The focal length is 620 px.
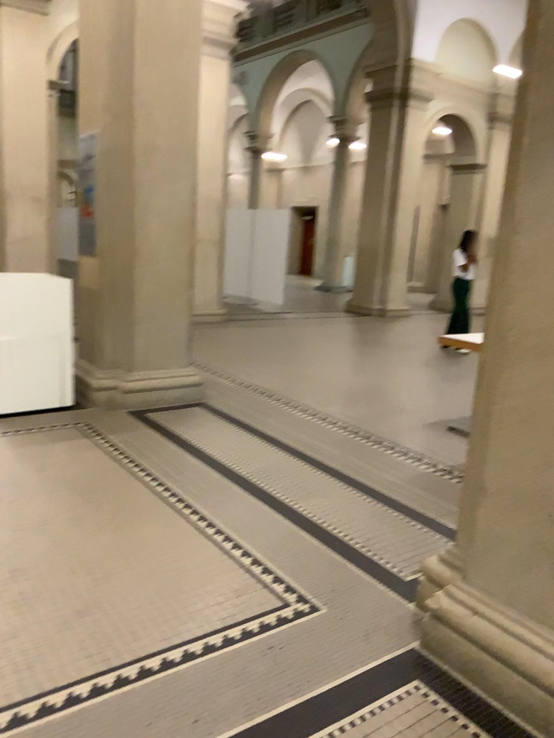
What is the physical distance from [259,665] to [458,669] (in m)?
0.67

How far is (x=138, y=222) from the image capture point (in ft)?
15.4

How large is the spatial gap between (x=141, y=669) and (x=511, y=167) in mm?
2011

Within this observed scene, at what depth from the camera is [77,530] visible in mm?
2889

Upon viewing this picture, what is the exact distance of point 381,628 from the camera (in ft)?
7.54

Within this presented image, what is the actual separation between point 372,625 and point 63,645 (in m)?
1.11

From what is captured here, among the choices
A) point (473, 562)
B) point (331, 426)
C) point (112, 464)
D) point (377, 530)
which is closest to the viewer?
point (473, 562)

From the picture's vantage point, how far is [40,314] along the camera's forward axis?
4.50m

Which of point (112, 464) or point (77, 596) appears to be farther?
point (112, 464)

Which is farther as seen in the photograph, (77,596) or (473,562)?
(77,596)

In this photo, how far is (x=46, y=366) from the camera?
458 cm

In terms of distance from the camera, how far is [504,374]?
6.37ft

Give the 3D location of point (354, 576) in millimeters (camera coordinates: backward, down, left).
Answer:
(-2654, 905, -331)

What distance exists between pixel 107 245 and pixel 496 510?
3.90 m

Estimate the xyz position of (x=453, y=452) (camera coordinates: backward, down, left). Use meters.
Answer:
(-4.32, 0.60, -1.23)

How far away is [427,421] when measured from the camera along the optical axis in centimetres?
485

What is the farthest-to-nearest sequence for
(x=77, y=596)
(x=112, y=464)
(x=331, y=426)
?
1. (x=331, y=426)
2. (x=112, y=464)
3. (x=77, y=596)

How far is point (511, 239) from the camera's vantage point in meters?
1.93

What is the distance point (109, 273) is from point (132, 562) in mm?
2916

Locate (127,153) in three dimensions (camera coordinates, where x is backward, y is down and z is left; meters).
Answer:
(-4.68, -1.63, 1.15)

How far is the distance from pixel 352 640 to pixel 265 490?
1.34 metres

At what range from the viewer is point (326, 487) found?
3.60m

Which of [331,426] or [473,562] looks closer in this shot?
[473,562]
